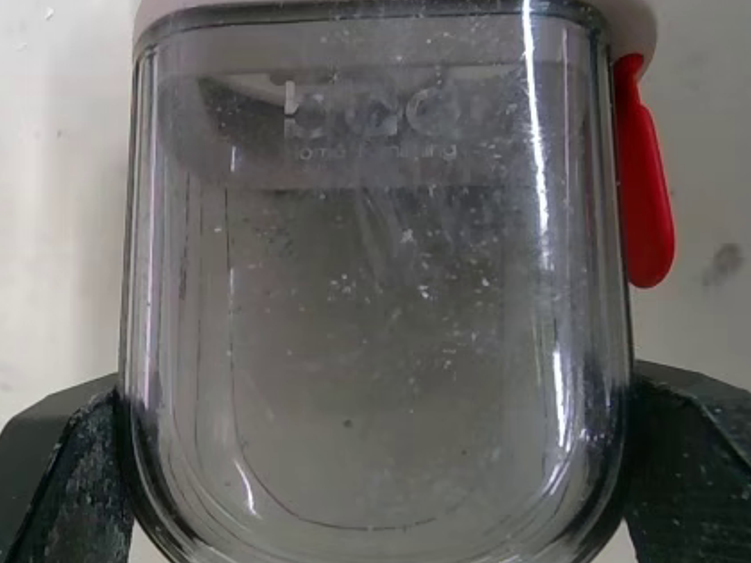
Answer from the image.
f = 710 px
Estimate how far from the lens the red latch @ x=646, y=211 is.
9.0 centimeters

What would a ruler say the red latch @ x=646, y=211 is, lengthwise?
3.0 centimeters

